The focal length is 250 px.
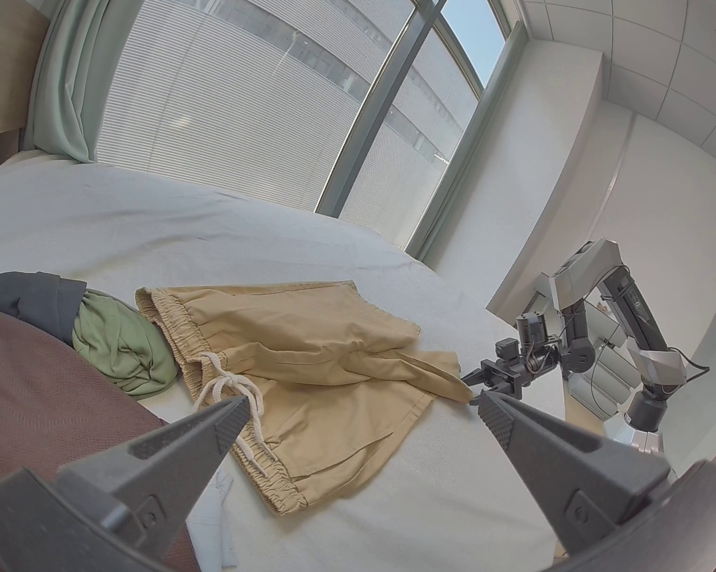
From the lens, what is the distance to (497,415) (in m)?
0.082

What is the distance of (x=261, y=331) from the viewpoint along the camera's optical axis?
262 mm

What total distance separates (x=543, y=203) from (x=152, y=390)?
2.343 metres

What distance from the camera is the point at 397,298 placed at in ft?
2.392

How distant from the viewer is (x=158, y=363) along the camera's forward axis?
0.658ft

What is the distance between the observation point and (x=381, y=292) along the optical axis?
72.2cm

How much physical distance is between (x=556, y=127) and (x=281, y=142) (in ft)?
7.125

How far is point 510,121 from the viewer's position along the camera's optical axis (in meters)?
1.686

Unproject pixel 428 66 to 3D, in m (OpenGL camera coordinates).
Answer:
(0.501, 1.555, -1.326)

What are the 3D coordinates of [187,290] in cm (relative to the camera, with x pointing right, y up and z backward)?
(-25.2, -0.9, -31.9)

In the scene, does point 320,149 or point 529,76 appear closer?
point 320,149

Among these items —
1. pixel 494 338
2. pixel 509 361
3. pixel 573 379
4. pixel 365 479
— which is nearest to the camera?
pixel 365 479

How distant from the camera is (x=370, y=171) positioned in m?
1.560

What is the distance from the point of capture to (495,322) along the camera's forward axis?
3.333 feet

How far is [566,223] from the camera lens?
193.9 cm

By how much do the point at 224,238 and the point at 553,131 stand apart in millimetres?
2466

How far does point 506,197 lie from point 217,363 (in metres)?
2.249

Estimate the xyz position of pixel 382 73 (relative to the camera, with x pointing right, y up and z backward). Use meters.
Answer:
(0.151, 1.326, -1.221)

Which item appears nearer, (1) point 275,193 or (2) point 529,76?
(1) point 275,193

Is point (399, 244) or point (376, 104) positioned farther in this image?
point (399, 244)

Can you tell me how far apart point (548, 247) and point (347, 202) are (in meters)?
2.060

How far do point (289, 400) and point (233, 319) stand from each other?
11.3 centimetres

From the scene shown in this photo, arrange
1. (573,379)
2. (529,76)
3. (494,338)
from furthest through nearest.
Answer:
(573,379), (529,76), (494,338)
